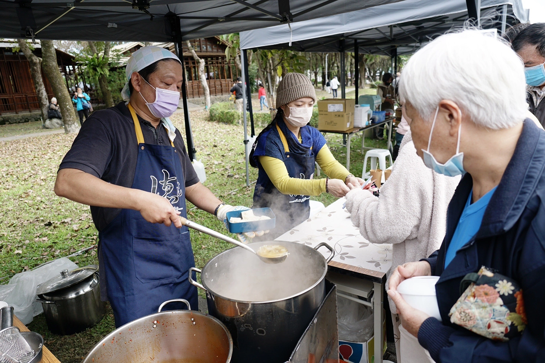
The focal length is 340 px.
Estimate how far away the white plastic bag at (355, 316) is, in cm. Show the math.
Edge pixels: (354, 301), (354, 342)
Actual size ≈ 29.3 cm
Apparent size = 342 − 301 = 41 px
Distance = focal length × actual size ÷ apparent size = 340 × 29.3 ÷ 41 = 243.0 cm
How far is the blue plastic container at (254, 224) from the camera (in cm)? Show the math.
Edge pixels: (226, 222), (275, 217)
Actual size ≈ 26.2 cm
Apparent size = √((275 − 226)² + (222 − 217)²) = 49 px
Distance = focal length × actual size ÷ apparent size = 340 × 26.2 ÷ 49 = 181.8 cm
